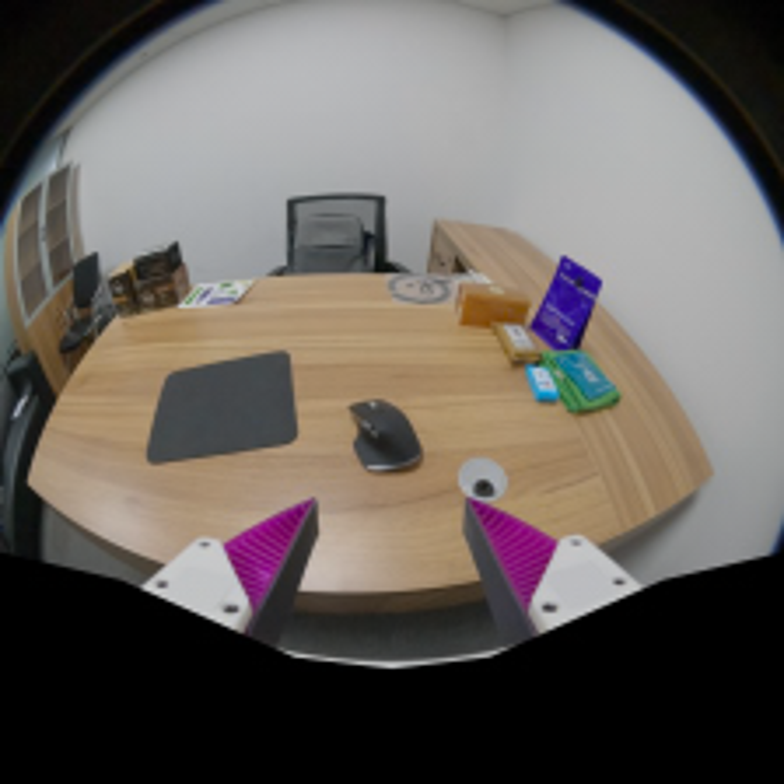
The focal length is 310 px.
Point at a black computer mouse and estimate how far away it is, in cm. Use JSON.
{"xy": [386, 439], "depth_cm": 37.3}
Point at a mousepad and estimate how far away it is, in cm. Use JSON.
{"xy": [243, 404], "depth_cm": 44.0}
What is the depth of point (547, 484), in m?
0.377
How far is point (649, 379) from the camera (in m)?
0.582
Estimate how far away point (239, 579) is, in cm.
7.9
